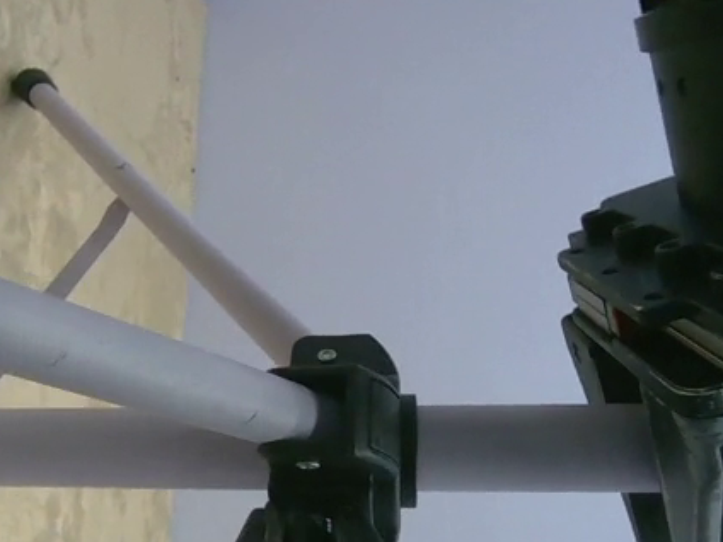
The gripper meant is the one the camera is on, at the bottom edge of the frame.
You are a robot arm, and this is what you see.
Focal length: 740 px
From the end effector fingertips to the leg collar near (345, 423) it is 2 centimetres.
